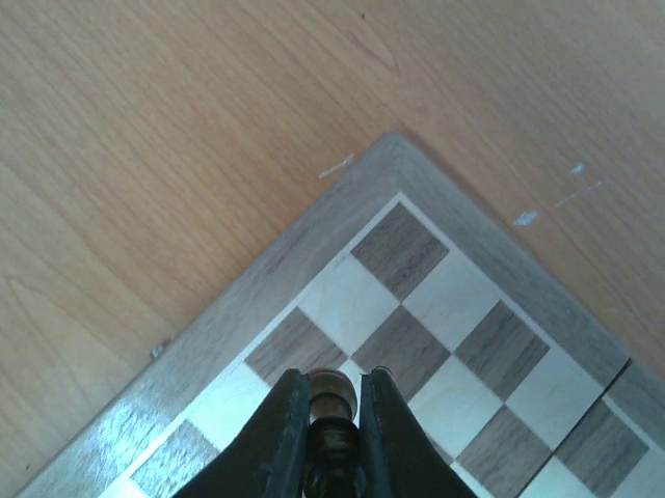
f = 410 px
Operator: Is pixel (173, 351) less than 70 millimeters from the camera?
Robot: no
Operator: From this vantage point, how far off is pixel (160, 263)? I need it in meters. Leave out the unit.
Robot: 0.188
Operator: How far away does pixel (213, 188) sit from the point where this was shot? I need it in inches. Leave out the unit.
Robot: 7.6
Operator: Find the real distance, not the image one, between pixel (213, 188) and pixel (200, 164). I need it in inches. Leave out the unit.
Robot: 0.5
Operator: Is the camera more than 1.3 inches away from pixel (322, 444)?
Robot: yes
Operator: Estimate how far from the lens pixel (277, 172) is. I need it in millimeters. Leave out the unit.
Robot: 195
